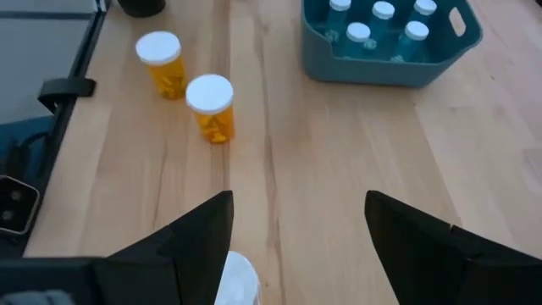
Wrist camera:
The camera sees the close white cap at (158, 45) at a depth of 28.6 centimeters.
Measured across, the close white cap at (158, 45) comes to 4.6 centimeters.
